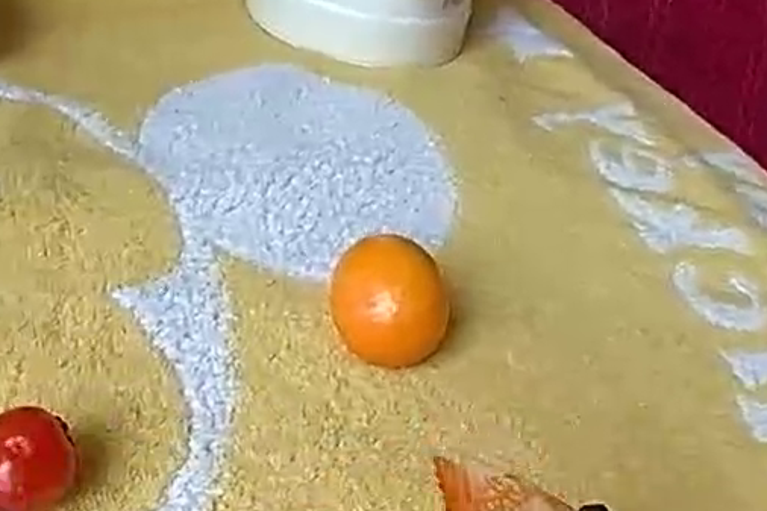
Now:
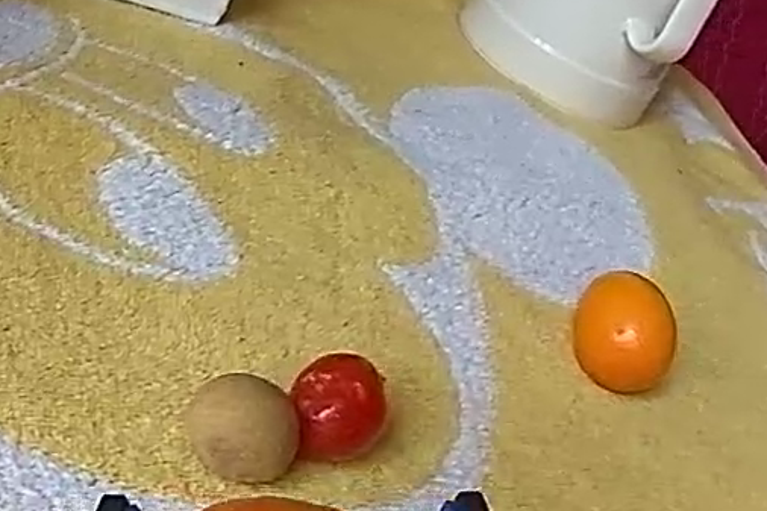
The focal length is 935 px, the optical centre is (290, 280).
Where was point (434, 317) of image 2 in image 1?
[168, 334]
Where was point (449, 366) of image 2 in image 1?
[181, 384]
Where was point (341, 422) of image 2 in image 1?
[14, 479]
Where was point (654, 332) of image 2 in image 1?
[415, 294]
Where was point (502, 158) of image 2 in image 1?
[269, 137]
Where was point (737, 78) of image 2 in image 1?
out of view
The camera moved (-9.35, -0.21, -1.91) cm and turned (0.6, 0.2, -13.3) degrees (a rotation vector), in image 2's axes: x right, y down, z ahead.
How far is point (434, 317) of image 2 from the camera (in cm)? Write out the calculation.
Match in image 1: (168, 334)
Lens distortion: small
Without the rotation = (168, 334) rotated by (-0.6, -0.2, 13.3) degrees = (154, 314)
Disparity in x = 154 - 434 = -280 px
Pixels from centre = 154 - 290 = -136 px
Depth = (focal length · move right - pixels from centre · move ahead) / disparity = (935 · (-9.35) - (-136) · (-1.91)) / (-280) = (-8742.25 - 259.76) / (-280) = -9002.01 / (-280) = 32.2 cm
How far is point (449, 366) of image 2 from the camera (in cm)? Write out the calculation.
Match in image 1: (181, 384)
Lens distortion: small
Without the rotation = (181, 384) rotated by (-0.6, -0.2, 13.3) degrees = (155, 366)
Disparity in x = 155 - 449 = -294 px
Pixels from centre = 155 - 290 = -135 px
Depth = (focal length · move right - pixels from centre · move ahead) / disparity = (935 · (-9.35) - (-135) · (-1.91)) / (-294) = (-8742.25 - 257.85) / (-294) = -9000.1 / (-294) = 30.6 cm
